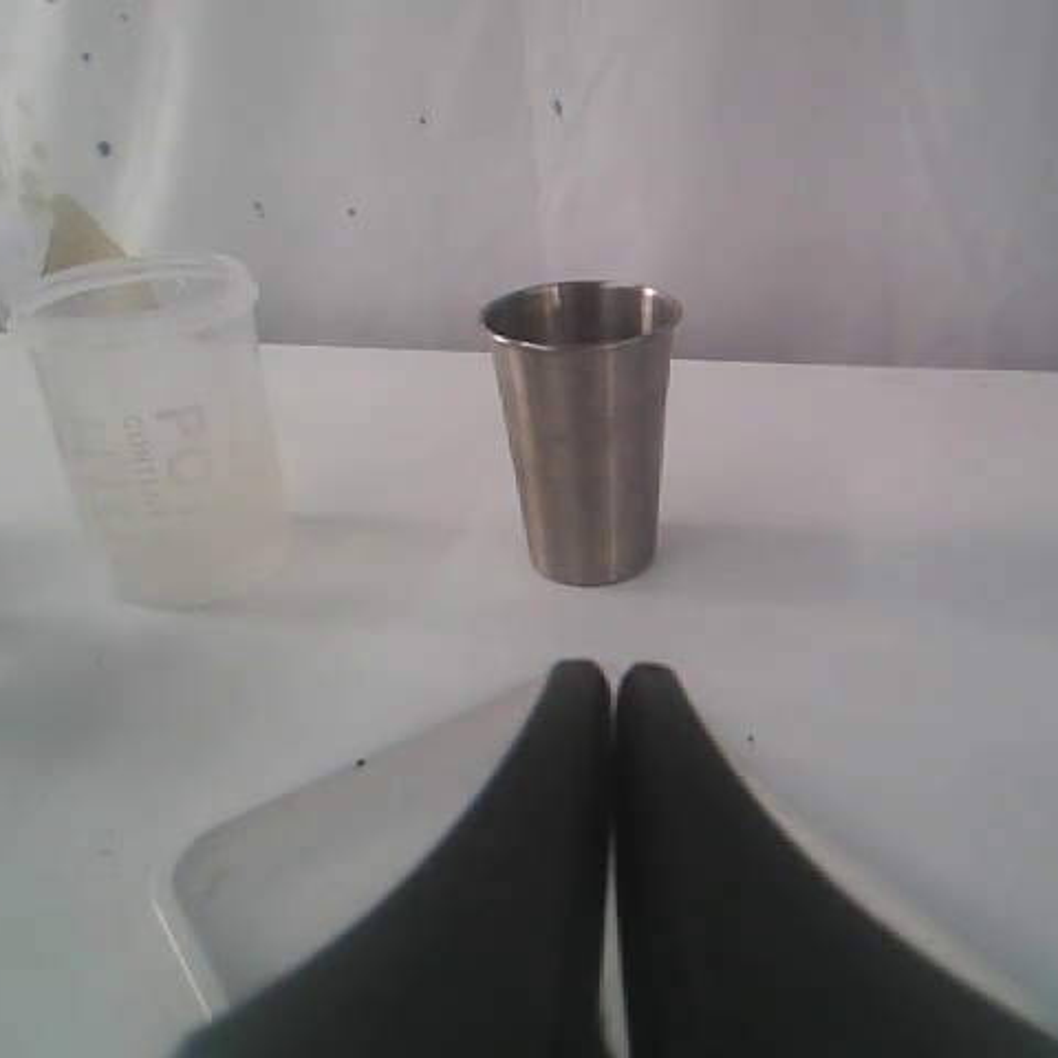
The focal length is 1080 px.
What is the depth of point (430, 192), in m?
0.776
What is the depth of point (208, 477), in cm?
48.2
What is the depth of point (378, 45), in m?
0.733
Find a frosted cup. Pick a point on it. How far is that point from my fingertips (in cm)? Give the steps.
Where the fingertips would meet: pixel (611, 783), depth ≈ 12.0 cm
Frosted cup: pixel (142, 342), depth ≈ 44.0 cm
Forward = object depth - fingertip depth = 44.0 - 12.0 = 32.0 cm
Right of the fingertips ≈ -18.5 cm
Down from the fingertips ≈ -8.8 cm
Straight-line distance = sqrt(forward^2 + right^2 + down^2) = sqrt(32.0^2 + (-18.5)^2 + (-8.8)^2) = 38.0 cm
